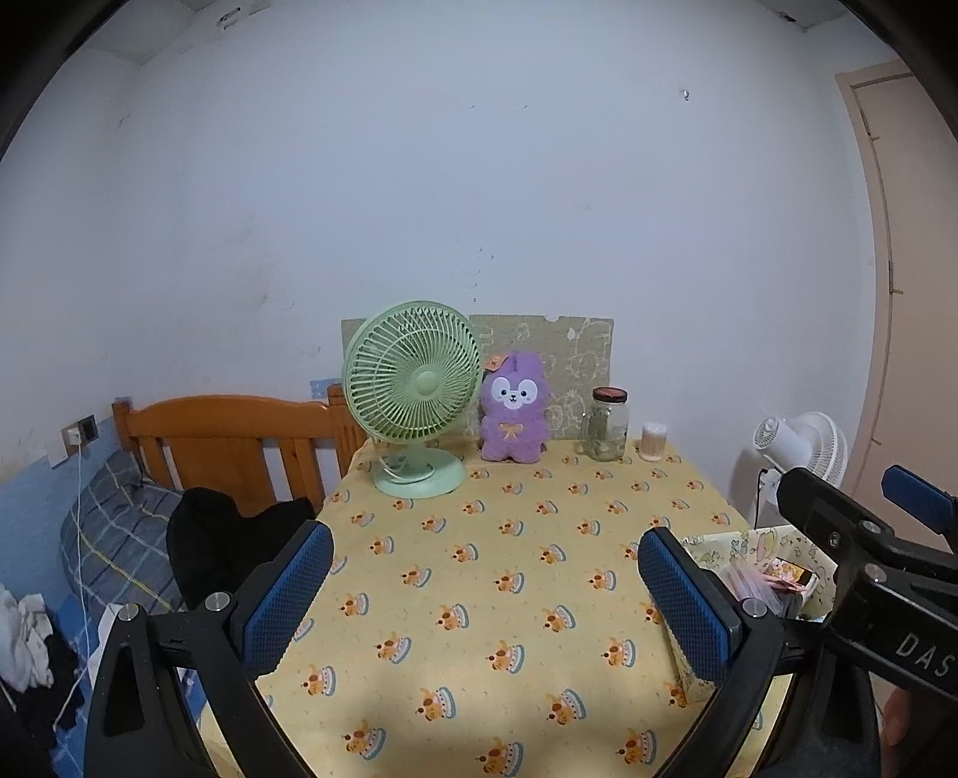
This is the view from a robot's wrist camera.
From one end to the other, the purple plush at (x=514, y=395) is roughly 22.4 cm.
